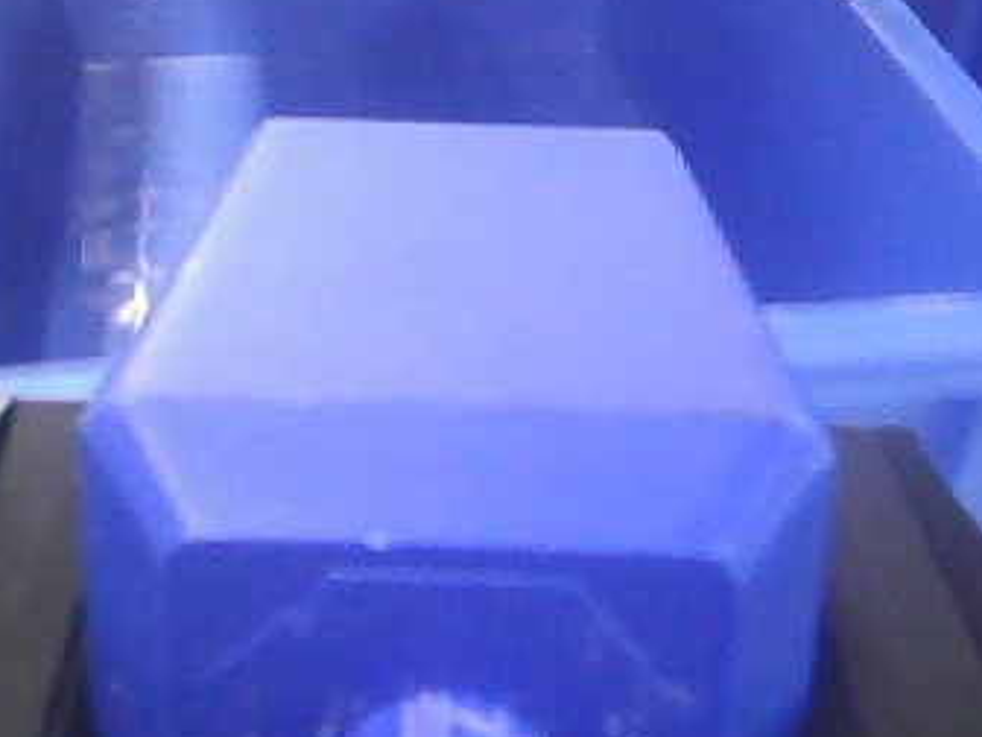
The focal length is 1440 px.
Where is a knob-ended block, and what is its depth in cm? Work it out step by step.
Pixel: (454, 530)
Edge pixels: (86, 541), (825, 541)
Span in pixels = 825 − 86 = 739 px
Real span ≈ 4.1 cm
Distance = focal length × real span ÷ span in pixels = 1440 × 4.1 ÷ 739 = 8.0 cm
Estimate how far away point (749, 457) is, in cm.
7.8
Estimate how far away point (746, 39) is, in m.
0.566
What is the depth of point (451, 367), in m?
0.086
